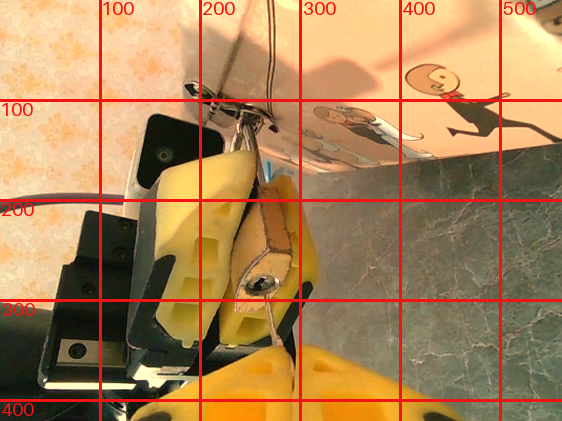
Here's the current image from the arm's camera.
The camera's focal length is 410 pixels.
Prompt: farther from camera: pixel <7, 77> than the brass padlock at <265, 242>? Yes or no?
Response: yes

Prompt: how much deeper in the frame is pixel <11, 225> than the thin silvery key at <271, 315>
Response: 54.6 cm

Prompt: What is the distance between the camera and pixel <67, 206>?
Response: 70.6 cm

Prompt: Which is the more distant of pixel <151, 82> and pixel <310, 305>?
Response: pixel <151, 82>

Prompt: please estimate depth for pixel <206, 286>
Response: 13.0 cm

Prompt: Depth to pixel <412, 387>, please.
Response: 20.5 cm

